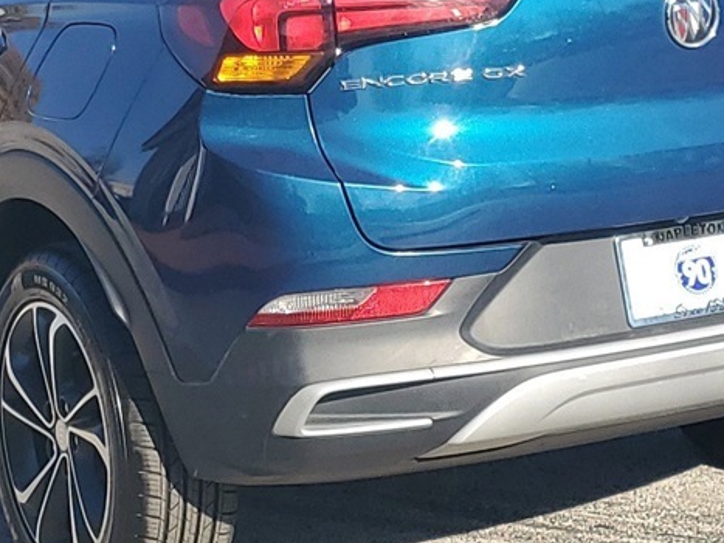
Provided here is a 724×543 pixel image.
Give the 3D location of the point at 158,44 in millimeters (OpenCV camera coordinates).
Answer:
(-377, -422, 3939)

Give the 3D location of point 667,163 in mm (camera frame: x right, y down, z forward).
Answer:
(561, -198, 3923)

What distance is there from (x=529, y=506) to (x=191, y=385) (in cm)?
135

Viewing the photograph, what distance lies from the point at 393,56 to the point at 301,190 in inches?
11.4

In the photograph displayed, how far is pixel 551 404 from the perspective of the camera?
12.8 ft

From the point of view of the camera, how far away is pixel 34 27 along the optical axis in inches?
171

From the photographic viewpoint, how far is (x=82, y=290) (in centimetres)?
420

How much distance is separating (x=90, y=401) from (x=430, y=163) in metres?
0.97

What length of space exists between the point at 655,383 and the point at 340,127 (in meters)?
0.77

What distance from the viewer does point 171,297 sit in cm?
393

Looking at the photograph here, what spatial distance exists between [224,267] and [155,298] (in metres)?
0.21

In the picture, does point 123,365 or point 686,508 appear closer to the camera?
point 123,365

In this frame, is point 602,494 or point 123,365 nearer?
point 123,365

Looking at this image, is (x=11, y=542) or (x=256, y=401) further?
(x=11, y=542)

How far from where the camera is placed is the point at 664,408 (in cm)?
403

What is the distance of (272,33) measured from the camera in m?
3.75

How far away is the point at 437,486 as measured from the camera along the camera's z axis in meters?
5.19

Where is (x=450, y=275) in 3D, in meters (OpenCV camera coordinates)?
(0.16, 0.01, 3.81)

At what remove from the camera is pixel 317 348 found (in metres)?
3.81

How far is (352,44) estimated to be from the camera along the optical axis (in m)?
3.77

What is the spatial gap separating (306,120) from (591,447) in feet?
6.41
